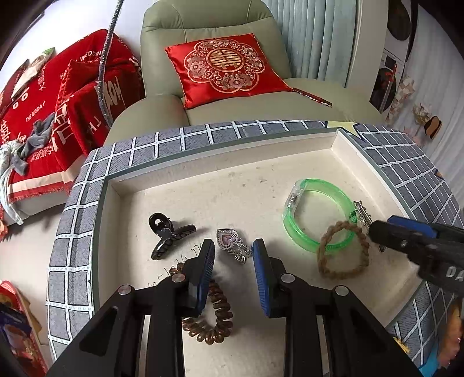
i wonder if the silver heart-shaped brooch at (x=229, y=241) is wider than 3 cm
(yes/no)
no
The red cushion at (x=215, y=68) and the silver heart-shaped brooch at (x=229, y=241): which of them is farther from the lens?
The red cushion is farther.
What's the end-to-end length of the silver heart-shaped brooch at (x=229, y=241)? No need to be exact.
It's about 3 cm long.
How far is the cream jewelry tray at (x=239, y=187) to the black clip at (x=163, y=228)? No need to be exact.
Looks like 8 cm.
